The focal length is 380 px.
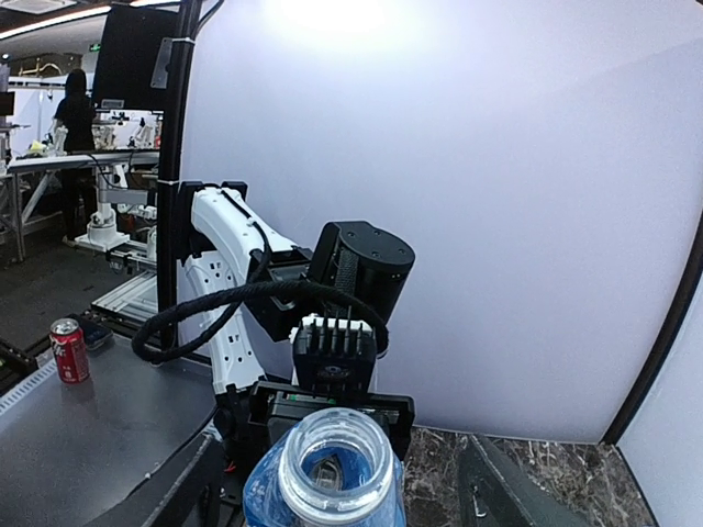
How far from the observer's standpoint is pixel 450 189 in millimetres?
561

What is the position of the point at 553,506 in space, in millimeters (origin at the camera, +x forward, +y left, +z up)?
(54, -40, -46)

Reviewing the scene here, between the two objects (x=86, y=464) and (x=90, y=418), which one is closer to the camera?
(x=86, y=464)

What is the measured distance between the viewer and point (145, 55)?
2.000 feet

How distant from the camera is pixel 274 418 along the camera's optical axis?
0.19 meters

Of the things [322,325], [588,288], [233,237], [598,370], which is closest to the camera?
[322,325]

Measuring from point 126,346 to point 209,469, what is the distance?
77.6cm

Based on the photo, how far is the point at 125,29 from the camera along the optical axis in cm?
54.6

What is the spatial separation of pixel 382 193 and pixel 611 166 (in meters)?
0.40

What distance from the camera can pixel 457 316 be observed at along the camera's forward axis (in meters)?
0.62

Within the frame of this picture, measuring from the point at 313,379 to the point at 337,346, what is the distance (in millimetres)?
35

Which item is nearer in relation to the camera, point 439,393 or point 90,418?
point 90,418

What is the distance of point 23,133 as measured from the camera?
2835 millimetres

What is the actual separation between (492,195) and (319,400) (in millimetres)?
466

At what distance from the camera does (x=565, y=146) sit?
1.673 ft

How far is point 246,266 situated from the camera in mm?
353

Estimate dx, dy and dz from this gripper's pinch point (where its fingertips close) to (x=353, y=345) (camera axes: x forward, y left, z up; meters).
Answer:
(0.062, -0.005, 0.018)

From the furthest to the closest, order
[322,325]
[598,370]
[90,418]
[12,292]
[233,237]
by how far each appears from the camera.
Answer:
[12,292] > [598,370] > [90,418] > [233,237] > [322,325]

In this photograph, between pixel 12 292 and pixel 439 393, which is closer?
pixel 439 393

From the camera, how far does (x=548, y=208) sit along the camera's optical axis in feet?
1.79

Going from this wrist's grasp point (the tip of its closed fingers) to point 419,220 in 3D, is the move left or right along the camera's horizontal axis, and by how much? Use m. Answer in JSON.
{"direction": "right", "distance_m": 0.123}

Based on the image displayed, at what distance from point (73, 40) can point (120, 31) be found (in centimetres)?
470.4

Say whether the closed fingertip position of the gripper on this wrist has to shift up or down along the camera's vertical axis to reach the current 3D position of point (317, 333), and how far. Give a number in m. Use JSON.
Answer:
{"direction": "up", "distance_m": 0.023}

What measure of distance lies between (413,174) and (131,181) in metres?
0.59

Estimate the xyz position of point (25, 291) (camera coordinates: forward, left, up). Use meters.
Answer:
(2.014, 2.233, -0.190)

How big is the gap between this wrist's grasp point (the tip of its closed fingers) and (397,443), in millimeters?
148

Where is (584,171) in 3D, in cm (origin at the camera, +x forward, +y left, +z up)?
(51.6, -40.0, 15.2)
